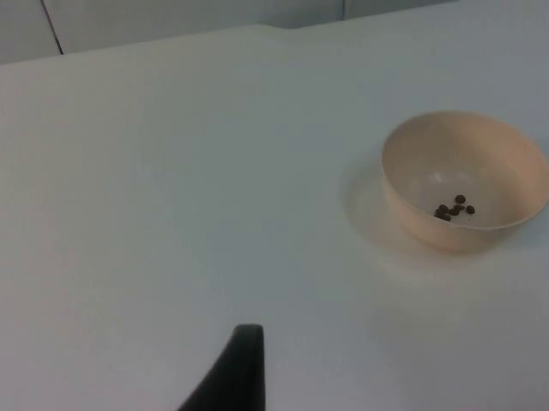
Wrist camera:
depth at point column 144, row 34: 28.1 inches
range to point column 108, row 71: 26.6 inches
distance camera to point column 351, row 247: 19.3 inches
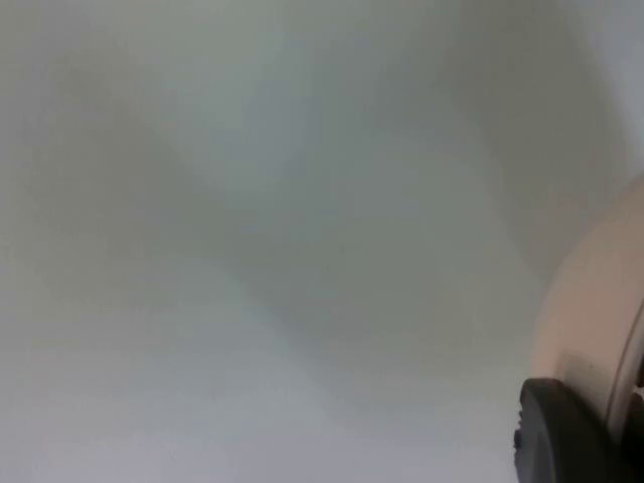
depth at point column 448, row 365: 9.5 inches
range to point column 428, row 363: 9.5 inches
distance camera to point column 313, row 49: 8.6 inches
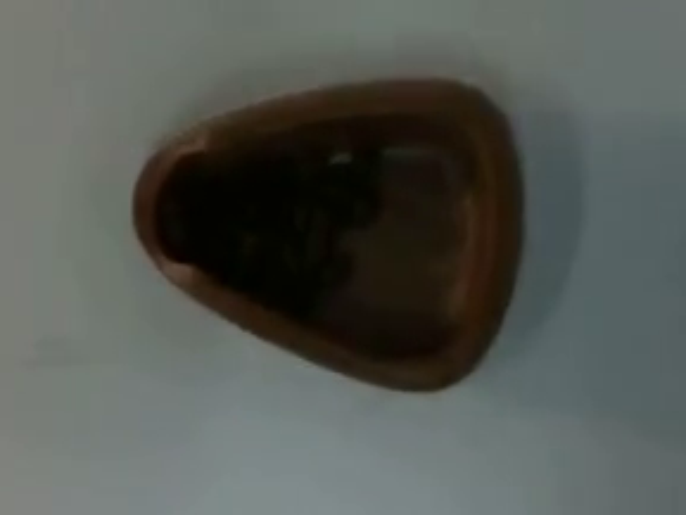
depth at point column 10, row 283: 14.9 inches
range to point column 528, row 226: 14.7 inches
distance camera to point column 103, row 326: 14.8 inches
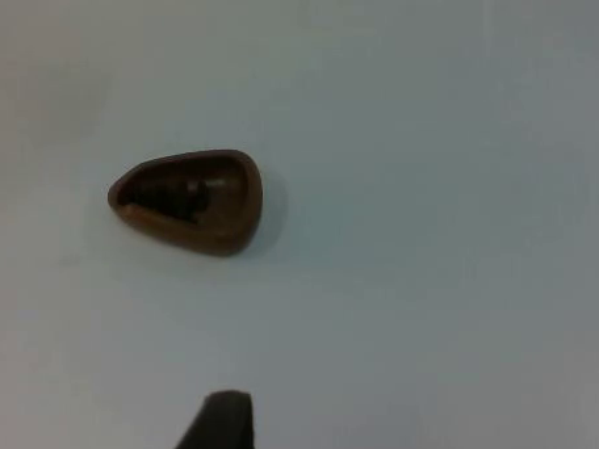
depth at point column 585, row 193: 20.8 inches
range to point column 247, row 139: 21.9 inches
distance camera to point column 543, row 95: 23.4 inches
